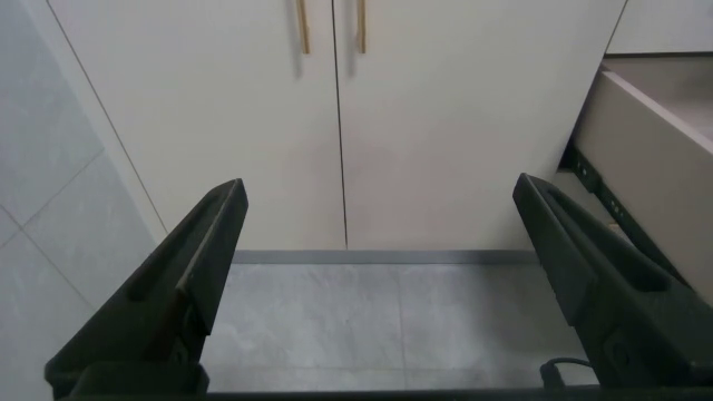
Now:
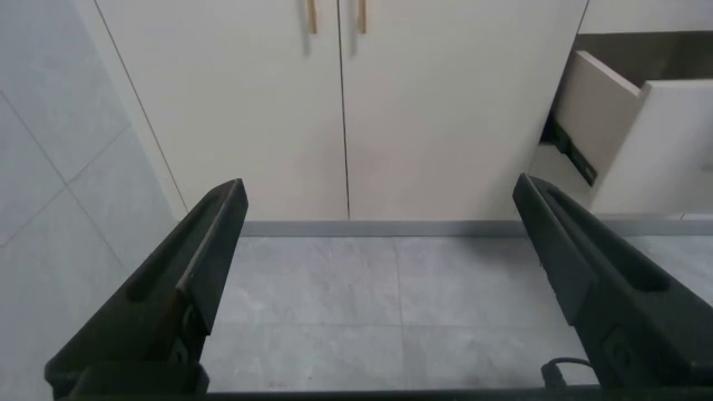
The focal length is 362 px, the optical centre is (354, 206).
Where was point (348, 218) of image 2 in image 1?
[345, 248]
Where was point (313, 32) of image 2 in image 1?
[305, 53]
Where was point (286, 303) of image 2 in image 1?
[279, 342]
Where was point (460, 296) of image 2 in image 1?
[469, 334]
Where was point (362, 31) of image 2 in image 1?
[361, 50]
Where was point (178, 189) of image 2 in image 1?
[160, 218]
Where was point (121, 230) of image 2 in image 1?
[92, 269]
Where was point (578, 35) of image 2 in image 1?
[608, 53]
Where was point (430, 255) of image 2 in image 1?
[435, 285]
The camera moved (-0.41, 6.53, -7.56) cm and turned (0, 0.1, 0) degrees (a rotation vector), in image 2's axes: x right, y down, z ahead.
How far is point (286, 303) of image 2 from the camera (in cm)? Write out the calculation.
In image 1: (279, 342)
Lens distortion: small
Without the rotation = (279, 342) rotated by (0, -0.1, 0) degrees = (278, 342)
Disparity in y = 342 - 303 = 39 px
Pixels from centre = 342 - 206 = 136 px
Depth = (focal length * move down - pixels from centre * move ahead) / disparity = (362 * 6.53 - 136 * (-7.56)) / 39 = (2363.86 - (-1028.16)) / 39 = 3392.02 / 39 = 87.0 cm
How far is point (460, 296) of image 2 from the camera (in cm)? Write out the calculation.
In image 1: (469, 334)
Lens distortion: small
Without the rotation = (469, 334) rotated by (0, -0.1, 0) degrees = (468, 334)
Disparity in y = 334 - 296 = 38 px
Pixels from centre = 334 - 206 = 128 px
Depth = (focal length * move down - pixels from centre * move ahead) / disparity = (362 * 6.53 - 128 * (-7.56)) / 38 = (2363.86 - (-967.68)) / 38 = 3331.54 / 38 = 87.7 cm
